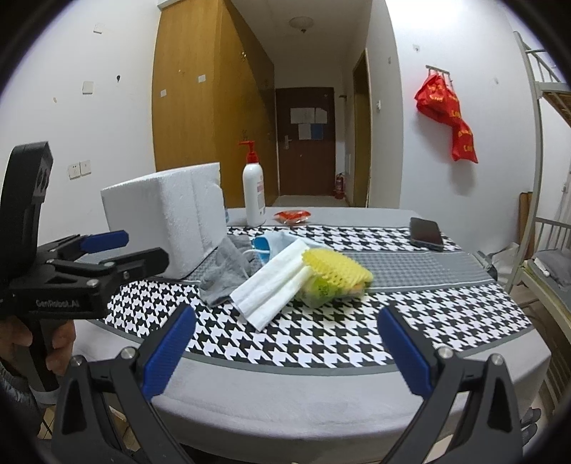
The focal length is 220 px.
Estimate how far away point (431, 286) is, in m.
0.27
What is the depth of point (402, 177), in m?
1.23
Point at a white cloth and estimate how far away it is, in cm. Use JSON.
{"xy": [270, 289], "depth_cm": 24.7}
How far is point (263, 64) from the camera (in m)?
2.36
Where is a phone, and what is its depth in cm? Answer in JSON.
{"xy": [425, 232], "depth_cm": 41.7}
